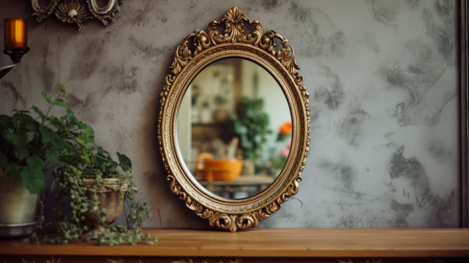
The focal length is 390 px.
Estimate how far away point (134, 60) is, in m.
1.13
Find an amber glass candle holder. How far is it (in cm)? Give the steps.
Position in the image: (15, 34)
Edge pixels: (14, 18), (16, 50)
Apparent size = sqrt((16 - 14)**2 + (50 - 18)**2) = 32 px
Physical size ~ 8.1 cm
Distance = focal length * physical size / apparent size = 390 * 8.1 / 32 = 98.7 cm
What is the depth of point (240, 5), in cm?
112.5
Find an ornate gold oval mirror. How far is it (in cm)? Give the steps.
Position in the image: (233, 123)
Edge pixels: (233, 230), (235, 7)
Apparent size = sqrt((235 - 233)**2 + (230 - 7)**2) = 223 px
Physical size ~ 62.3 cm
Distance = focal length * physical size / apparent size = 390 * 62.3 / 223 = 109.0 cm
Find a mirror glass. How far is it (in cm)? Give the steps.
Position in the image: (233, 128)
Edge pixels: (232, 59), (236, 198)
Apparent size = sqrt((236 - 232)**2 + (198 - 59)**2) = 139 px
Physical size ~ 38.9 cm
Distance = focal length * physical size / apparent size = 390 * 38.9 / 139 = 109.1 cm
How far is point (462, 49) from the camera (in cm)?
112.7
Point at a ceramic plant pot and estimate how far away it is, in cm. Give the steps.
Position in the image: (107, 201)
Edge pixels: (97, 227), (115, 178)
Apparent size = sqrt((115 - 97)**2 + (227 - 178)**2) = 52 px
Physical size ~ 12.9 cm
Distance = focal length * physical size / apparent size = 390 * 12.9 / 52 = 96.8 cm
